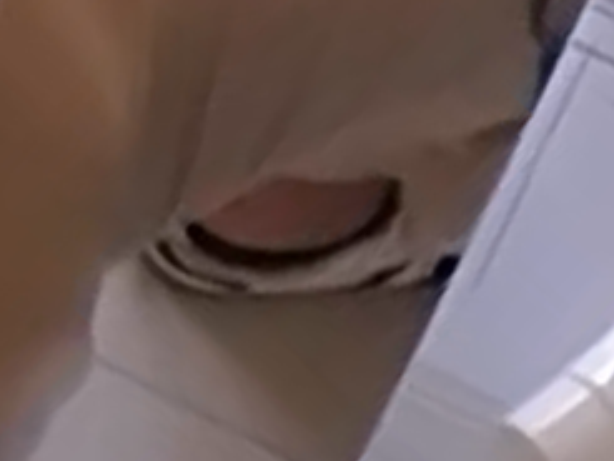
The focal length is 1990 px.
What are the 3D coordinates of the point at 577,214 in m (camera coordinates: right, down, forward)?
(0.060, -0.004, 0.436)

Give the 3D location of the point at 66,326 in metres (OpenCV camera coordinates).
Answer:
(-0.060, 0.024, 0.506)

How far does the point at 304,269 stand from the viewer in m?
0.912

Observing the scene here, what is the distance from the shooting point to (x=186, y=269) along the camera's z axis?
0.938m

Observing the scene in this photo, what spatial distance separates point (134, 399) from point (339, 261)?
5.92 inches

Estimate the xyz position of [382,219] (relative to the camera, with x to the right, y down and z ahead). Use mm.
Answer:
(34, -5, 892)

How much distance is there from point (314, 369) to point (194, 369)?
0.111 meters

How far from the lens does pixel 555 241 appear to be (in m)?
0.435

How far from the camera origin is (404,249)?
0.911 metres

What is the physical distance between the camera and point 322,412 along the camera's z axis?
1.080 m

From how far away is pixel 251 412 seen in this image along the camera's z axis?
3.263 feet

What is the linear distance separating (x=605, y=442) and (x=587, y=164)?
0.072 meters

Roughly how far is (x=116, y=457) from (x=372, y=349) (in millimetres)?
180

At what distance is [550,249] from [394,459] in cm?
5.7

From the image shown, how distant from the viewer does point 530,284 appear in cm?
43.3

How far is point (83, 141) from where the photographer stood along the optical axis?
442 mm

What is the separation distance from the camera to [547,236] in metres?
0.436
